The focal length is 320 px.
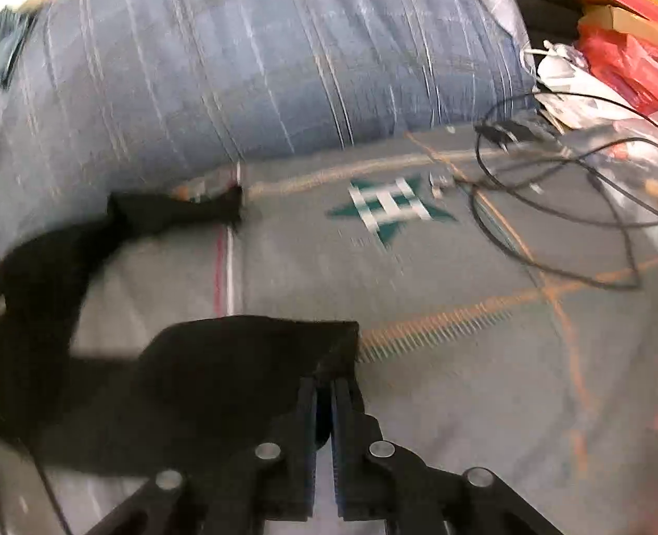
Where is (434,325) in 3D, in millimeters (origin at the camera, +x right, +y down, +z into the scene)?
(71, 38, 204)

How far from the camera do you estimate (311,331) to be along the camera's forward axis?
19.6 centimetres

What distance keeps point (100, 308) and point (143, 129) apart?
0.269 meters

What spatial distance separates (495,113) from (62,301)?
63.9 centimetres

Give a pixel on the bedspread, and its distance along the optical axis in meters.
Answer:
(468, 389), 0.172 meters

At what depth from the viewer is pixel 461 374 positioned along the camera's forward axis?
179 mm

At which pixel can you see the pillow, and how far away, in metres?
[219, 51], 0.340 metres

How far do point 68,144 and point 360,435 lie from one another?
56.4 cm

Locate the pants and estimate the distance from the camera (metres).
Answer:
(219, 362), 0.195 metres

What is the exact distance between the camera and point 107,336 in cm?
23.9

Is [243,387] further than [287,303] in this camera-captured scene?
No

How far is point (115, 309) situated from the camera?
260mm

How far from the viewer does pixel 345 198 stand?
0.309 metres

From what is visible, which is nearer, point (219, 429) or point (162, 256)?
point (219, 429)

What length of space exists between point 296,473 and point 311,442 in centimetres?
1.3

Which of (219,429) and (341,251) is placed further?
(341,251)

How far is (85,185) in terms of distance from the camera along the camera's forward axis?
0.396m

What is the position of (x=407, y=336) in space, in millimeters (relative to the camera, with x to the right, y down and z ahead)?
(51, 44, 202)

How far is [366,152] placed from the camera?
39.6 cm

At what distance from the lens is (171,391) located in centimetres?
18.5
